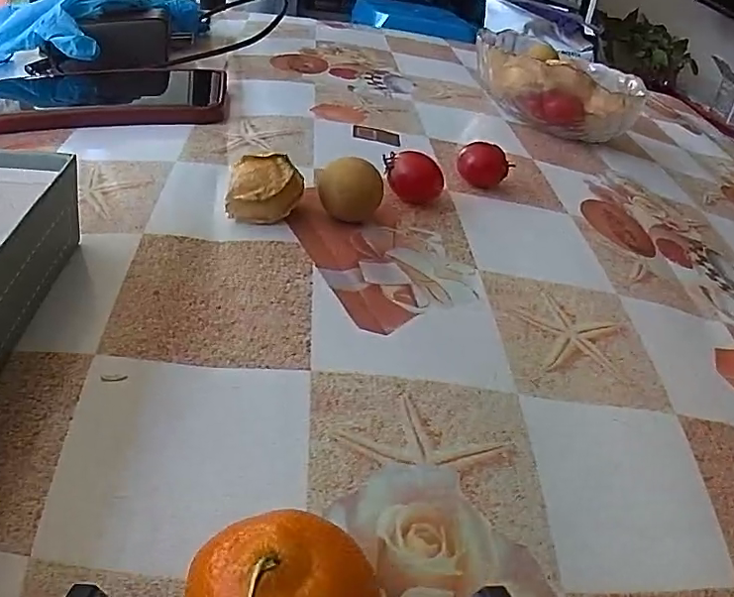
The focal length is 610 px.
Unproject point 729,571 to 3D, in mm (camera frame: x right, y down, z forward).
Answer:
(109, 70, 142)

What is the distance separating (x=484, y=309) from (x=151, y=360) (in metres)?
0.113

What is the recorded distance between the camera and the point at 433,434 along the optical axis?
0.524 ft

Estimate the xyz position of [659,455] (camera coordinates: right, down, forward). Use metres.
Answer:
(0.093, 0.044, 0.172)

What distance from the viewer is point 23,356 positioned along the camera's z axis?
0.513 ft

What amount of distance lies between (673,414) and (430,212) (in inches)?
5.06

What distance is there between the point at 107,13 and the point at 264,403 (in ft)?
1.074

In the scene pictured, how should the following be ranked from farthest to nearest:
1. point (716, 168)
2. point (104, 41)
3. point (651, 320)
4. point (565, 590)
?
point (716, 168)
point (104, 41)
point (651, 320)
point (565, 590)

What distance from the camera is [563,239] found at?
269 millimetres

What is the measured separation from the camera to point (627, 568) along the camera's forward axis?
0.448ft

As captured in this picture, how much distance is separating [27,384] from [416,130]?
0.257m

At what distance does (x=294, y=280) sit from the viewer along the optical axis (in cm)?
20.2

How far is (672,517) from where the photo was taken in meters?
0.153

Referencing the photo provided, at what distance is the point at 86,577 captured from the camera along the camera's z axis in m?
0.109

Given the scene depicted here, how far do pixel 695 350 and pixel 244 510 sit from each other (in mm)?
192

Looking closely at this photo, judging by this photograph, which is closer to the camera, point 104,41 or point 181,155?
point 181,155

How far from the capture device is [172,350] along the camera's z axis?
0.168 m

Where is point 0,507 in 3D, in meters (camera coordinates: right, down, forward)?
(-0.085, 0.045, 0.117)

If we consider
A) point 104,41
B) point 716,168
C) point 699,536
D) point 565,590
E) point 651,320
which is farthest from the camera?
point 716,168

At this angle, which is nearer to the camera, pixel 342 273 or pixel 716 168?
pixel 342 273

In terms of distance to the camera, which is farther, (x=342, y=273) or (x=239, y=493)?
(x=342, y=273)

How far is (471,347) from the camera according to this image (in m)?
0.193

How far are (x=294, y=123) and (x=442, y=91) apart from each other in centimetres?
14.7
